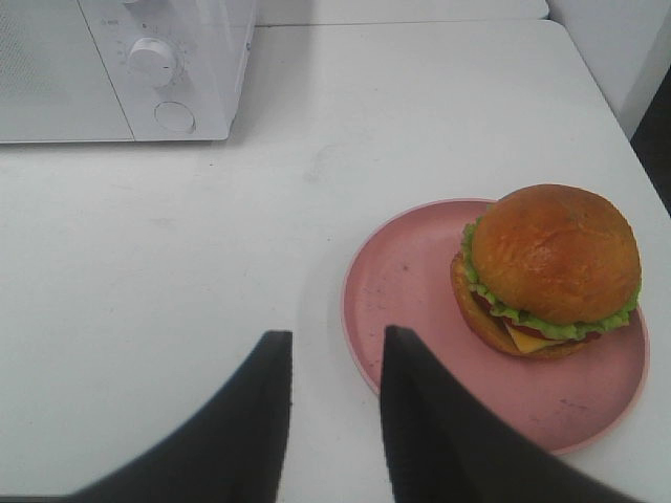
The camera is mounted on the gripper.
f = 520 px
(1) Tell me the distance between the camera and the pink plate at (410, 282). (in meters)
Solution: In camera coordinates, the pink plate at (410, 282) has a depth of 0.425 m.
(2) Depth estimate for pixel (218, 260), please. (in meters)
Solution: The camera is separated from pixel (218, 260) by 0.450 m.
(3) What is the Euclidean distance between the burger at (550, 266) and the pink plate at (410, 282)? (in meters)
Solution: The pink plate at (410, 282) lies at a distance from the burger at (550, 266) of about 0.128 m.
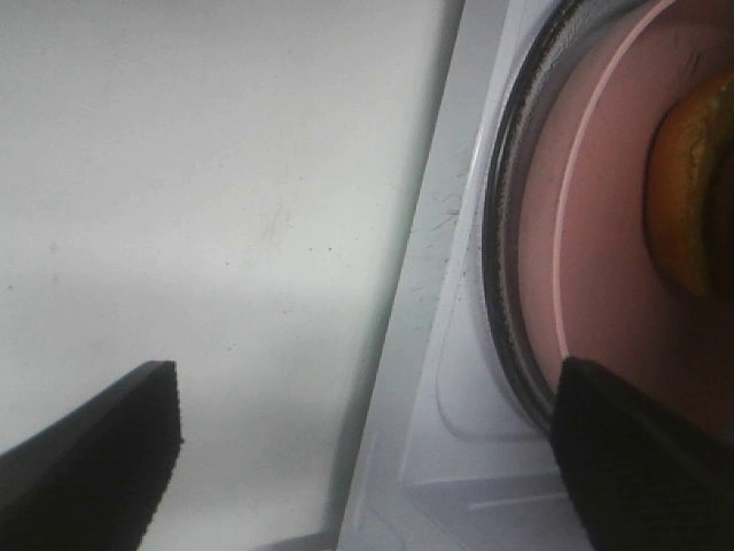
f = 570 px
(4) Tell me the distance between the camera and the pink plate at (596, 264). (in meters)
Solution: In camera coordinates, the pink plate at (596, 264) has a depth of 0.257 m.
(5) Depth estimate for pixel (252, 167), please. (in meters)
Solution: The camera is separated from pixel (252, 167) by 0.228 m.
(6) What is the Euclidean distance between the pink plate at (596, 264) and pixel (563, 380)? (in meters)
Solution: Pixel (563, 380) lies at a distance from the pink plate at (596, 264) of about 0.155 m.
